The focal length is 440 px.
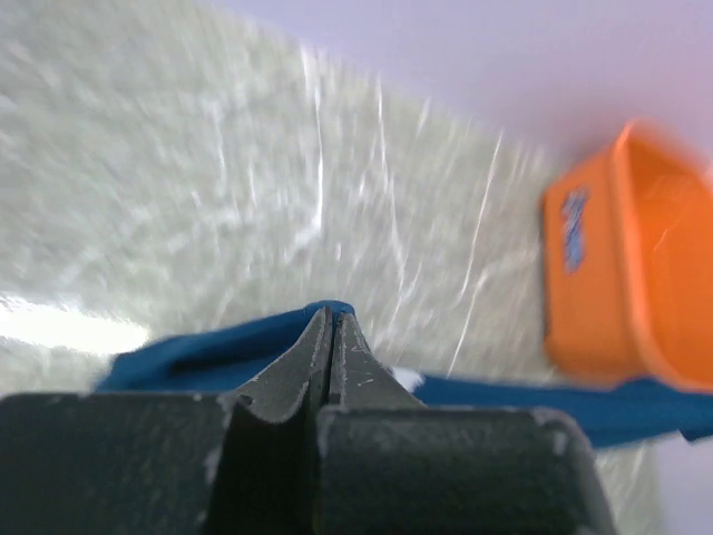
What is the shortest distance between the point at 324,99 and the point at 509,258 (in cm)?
36.6

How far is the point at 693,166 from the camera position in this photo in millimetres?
701

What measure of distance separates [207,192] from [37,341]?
0.22 meters

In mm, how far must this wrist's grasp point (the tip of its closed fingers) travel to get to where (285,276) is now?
366

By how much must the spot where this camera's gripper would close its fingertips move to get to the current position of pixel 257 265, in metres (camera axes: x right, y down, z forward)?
(-0.104, -0.023, 0.347)

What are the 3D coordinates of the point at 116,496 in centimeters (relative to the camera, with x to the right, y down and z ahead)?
(-1.6, 1.5, 2.9)

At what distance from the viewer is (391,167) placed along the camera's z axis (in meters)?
0.62

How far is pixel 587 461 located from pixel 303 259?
0.50 metres

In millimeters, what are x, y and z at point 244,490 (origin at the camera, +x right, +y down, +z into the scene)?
(-11, 22, 44)

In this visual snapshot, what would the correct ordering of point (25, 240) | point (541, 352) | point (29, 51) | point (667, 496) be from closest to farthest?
point (25, 240)
point (29, 51)
point (541, 352)
point (667, 496)

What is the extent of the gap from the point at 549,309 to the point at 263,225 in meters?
0.44

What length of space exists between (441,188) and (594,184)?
21.9 centimetres

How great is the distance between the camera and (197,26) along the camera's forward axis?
544 millimetres

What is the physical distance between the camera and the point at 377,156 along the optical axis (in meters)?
0.62

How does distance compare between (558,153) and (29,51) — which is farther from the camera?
(558,153)

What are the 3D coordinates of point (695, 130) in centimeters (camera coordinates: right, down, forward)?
(55.4, -22.6, 70.1)

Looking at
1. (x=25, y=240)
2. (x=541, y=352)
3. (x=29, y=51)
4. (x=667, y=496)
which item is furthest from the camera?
(x=667, y=496)

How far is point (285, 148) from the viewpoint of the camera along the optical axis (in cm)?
55.4

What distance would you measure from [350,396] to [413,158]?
23.84 inches

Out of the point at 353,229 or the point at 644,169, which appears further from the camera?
the point at 644,169

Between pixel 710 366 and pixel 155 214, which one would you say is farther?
pixel 710 366

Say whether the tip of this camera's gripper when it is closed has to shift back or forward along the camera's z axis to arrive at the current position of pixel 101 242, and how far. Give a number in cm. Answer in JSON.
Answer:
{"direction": "forward", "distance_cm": 28.1}

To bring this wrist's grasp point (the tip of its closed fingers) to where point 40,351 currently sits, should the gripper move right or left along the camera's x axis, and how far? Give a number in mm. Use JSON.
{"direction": "left", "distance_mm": 275}

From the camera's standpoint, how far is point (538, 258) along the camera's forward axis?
2.335 ft

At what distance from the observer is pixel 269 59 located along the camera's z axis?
0.58m

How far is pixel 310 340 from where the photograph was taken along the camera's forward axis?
0.371ft

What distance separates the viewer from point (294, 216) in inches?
21.02
